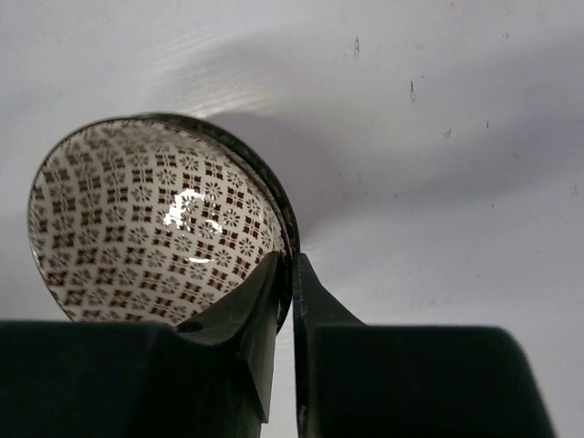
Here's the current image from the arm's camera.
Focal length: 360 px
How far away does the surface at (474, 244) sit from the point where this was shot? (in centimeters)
20.1 centimeters from the camera.

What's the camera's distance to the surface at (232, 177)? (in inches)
The camera is 6.3 inches from the surface at (232, 177).

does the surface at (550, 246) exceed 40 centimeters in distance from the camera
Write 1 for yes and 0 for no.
0

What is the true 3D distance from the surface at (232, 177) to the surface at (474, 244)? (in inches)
Somewhere around 5.5 inches.

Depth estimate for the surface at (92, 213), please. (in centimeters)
The camera is 15.8 centimeters from the surface at (92, 213).

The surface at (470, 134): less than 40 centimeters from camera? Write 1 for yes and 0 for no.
1

